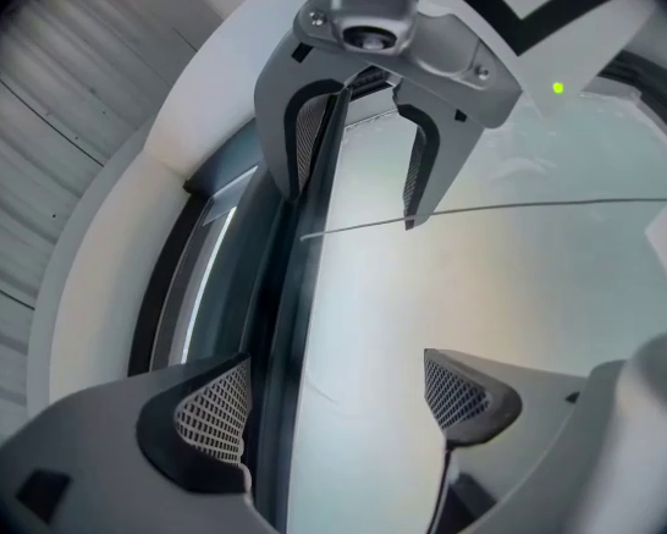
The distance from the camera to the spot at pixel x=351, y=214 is 0.24 metres.
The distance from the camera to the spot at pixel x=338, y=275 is 0.21 metres.
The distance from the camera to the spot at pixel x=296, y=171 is 0.10 metres.
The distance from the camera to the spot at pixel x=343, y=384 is 0.15 metres.
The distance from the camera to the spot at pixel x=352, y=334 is 0.17 metres.
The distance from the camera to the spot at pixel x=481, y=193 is 0.16 metres.
